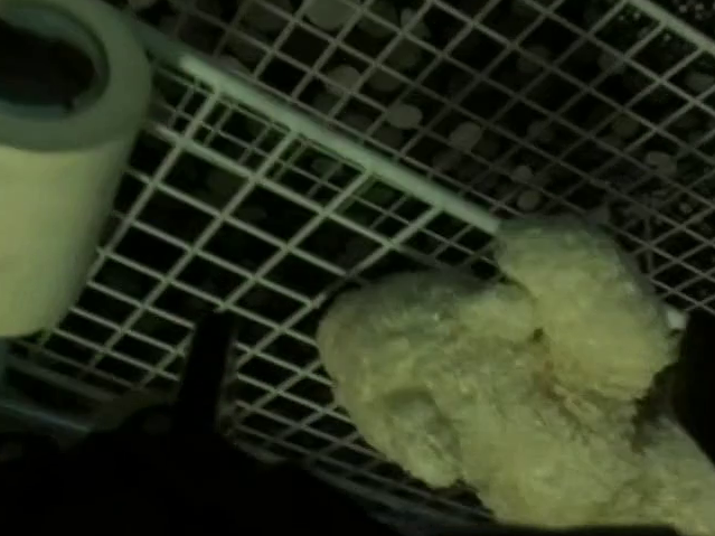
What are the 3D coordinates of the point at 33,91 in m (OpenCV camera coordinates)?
(-0.085, -0.046, 0.209)

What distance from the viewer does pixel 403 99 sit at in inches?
19.59

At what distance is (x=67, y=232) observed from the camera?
0.763 feet

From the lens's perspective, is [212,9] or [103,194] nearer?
[103,194]

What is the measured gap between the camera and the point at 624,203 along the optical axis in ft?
1.821

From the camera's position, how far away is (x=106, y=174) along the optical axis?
0.222 metres

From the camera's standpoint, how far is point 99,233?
252 millimetres

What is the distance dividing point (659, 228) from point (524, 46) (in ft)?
0.618

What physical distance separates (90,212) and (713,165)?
1.363 feet

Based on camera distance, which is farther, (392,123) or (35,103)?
(392,123)

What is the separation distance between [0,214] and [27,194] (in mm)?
12

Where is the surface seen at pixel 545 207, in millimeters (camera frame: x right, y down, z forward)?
(126, -41, 563)

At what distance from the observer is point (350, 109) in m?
0.508

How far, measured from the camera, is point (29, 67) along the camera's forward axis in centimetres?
21.4

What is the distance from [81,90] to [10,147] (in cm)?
3.0

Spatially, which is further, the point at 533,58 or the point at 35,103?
the point at 533,58

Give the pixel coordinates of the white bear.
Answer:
[505, 382]

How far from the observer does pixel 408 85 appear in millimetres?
487
